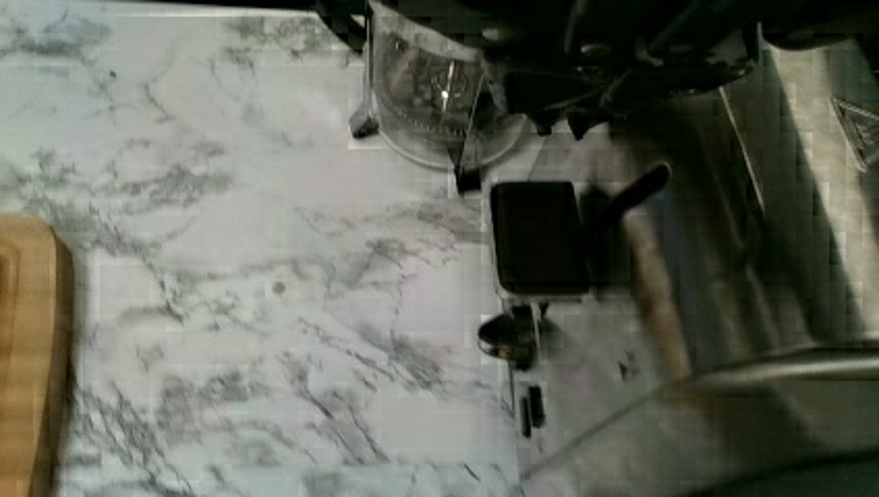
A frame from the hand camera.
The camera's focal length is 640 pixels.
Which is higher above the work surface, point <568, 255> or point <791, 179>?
It's point <791, 179>.

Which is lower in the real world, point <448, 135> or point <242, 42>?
Point <242, 42> is lower.

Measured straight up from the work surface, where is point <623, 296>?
It's 146 millimetres up.

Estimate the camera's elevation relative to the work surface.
The camera is at 298 millimetres.

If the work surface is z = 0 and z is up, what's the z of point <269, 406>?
It's 0 millimetres up.

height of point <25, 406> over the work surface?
It's 18 millimetres up.

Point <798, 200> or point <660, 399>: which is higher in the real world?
Point <798, 200> is higher.

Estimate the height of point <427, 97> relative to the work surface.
It's 54 millimetres up.

